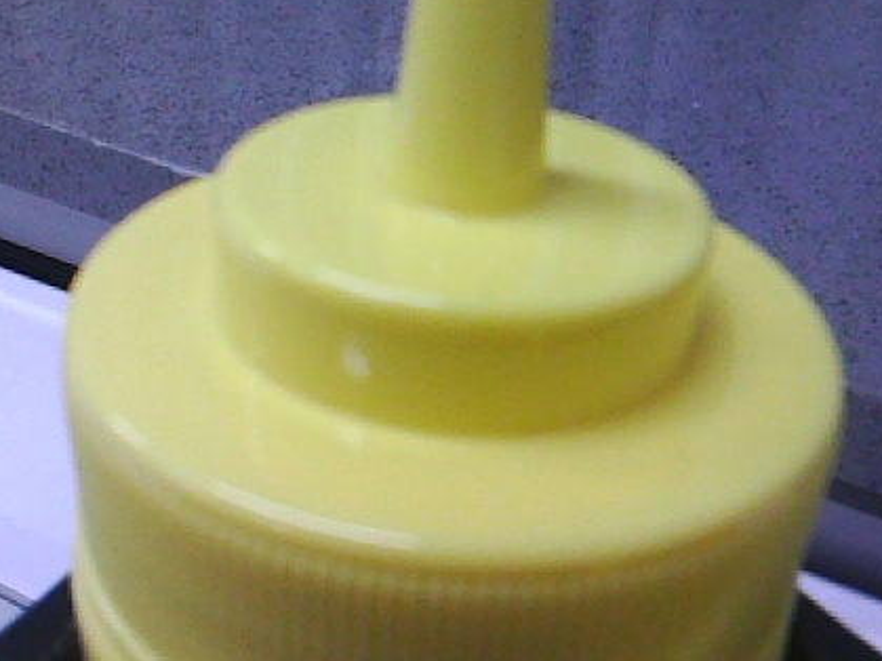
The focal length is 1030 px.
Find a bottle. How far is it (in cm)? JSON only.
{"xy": [455, 426], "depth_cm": 6.9}
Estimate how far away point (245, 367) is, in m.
0.073
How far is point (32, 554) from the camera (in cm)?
38.2
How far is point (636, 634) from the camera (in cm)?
6.6
